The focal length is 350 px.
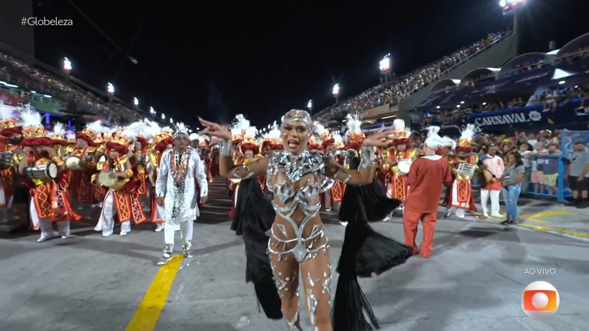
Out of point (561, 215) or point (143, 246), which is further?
point (561, 215)

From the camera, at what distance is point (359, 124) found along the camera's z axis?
8606 mm

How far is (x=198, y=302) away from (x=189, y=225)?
1.82 meters

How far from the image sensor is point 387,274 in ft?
15.3

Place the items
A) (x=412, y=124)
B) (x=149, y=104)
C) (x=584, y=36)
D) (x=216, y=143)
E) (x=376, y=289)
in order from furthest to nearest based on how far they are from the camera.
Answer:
(x=149, y=104) > (x=412, y=124) > (x=584, y=36) > (x=216, y=143) > (x=376, y=289)

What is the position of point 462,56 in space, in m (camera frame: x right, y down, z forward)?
(14.78, -9.60, 30.86)

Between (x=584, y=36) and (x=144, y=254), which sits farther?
(x=584, y=36)

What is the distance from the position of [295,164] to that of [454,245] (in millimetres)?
4695

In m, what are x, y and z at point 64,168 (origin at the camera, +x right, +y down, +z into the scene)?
(-4.54, 0.06, 6.79)

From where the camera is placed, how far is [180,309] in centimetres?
369

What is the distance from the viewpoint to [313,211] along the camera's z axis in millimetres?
2545

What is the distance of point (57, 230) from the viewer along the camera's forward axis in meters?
7.26

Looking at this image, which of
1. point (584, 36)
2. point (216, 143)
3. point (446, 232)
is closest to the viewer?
point (446, 232)

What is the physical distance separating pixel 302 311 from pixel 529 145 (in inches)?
464

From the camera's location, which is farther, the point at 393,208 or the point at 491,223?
the point at 491,223

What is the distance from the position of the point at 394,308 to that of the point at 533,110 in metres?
17.8

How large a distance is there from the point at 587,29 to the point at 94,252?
3056cm

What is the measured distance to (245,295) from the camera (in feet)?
13.2

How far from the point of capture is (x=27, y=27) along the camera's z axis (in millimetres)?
24401

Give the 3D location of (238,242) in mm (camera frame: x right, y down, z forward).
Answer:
(-1032, 1417, 6422)

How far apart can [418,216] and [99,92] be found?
155 feet

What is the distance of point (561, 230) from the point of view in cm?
698

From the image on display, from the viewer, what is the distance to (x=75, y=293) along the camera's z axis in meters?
4.11
